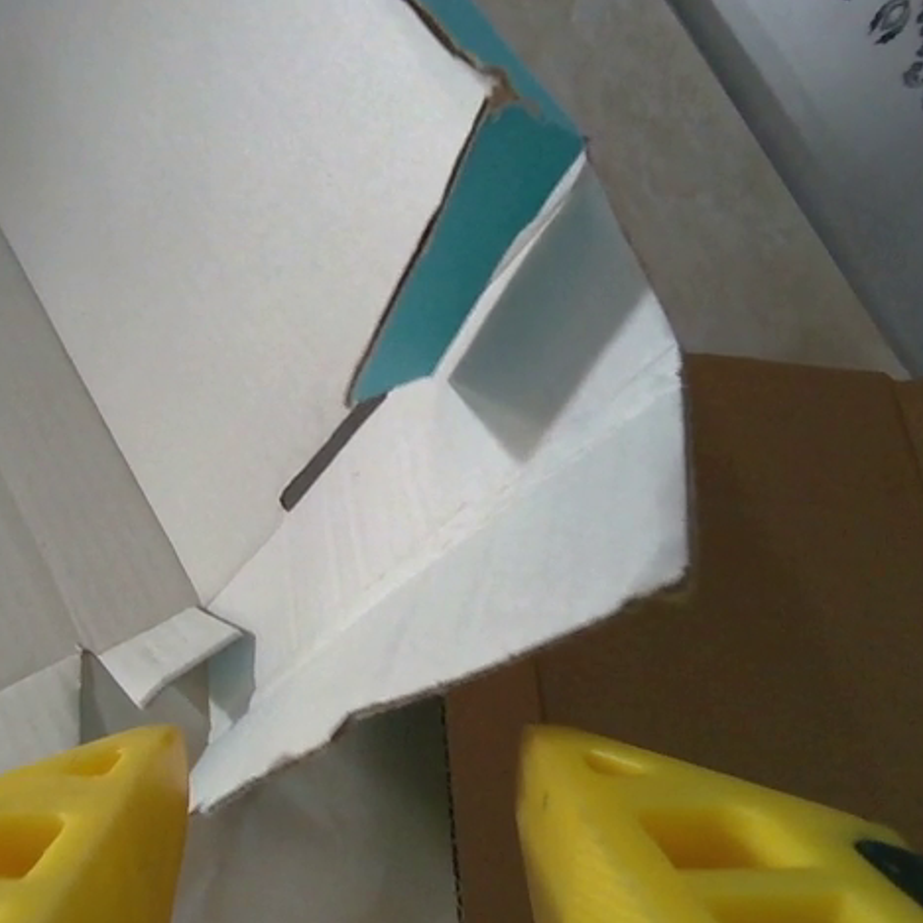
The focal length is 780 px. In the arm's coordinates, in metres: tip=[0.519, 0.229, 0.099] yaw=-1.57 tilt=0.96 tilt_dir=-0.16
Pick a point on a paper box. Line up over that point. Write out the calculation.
Paper box: at (67, 268)
Where the gripper would land: (263, 816)
Gap right in the image ≈ -0.059 m
Gap up in the image ≈ 0.124 m
Image right, in the arm's axes = (cos(yaw), sin(yaw)) = (cos(-1.57), sin(-1.57)) = (0.001, -1.000)
Image up, in the arm's axes = (-sin(yaw), cos(yaw)) = (1.000, 0.001)
Move = gap right × image right + gap up × image up = -0.059 × (0.001, -1.000) + 0.124 × (1.000, 0.001) = (0.124, 0.059) m
Goal = tip + move = (0.519, 0.229) + (0.124, 0.059) = (0.643, 0.288) m
Length of the move = √(0.124² + 0.059²) = 0.137 m
Lined up before moving (within 0.02 m)? 0.137 ≥ 0.02, so no
